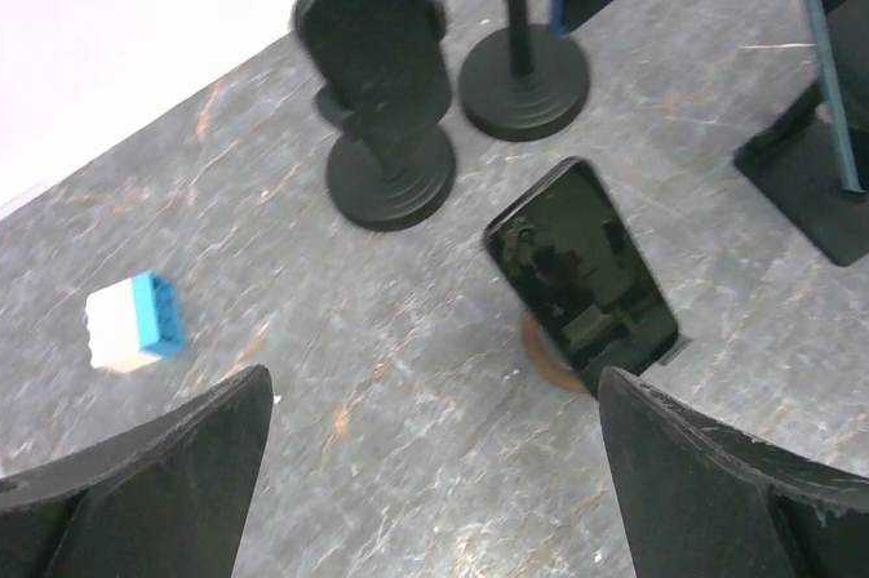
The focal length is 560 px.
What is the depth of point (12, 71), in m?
0.48
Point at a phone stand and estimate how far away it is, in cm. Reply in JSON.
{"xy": [524, 83], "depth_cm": 45.8}
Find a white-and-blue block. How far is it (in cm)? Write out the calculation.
Pixel: (132, 319)
Edges: (124, 280), (139, 366)
Apparent span = √((139 - 124)² + (366 - 280)²) = 87 px
Physical span ≈ 7.2 cm
Depth = focal length · physical span / apparent span = 560 · 7.2 / 87 = 46.3 cm
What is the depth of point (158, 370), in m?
0.46
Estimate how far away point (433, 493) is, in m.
0.39
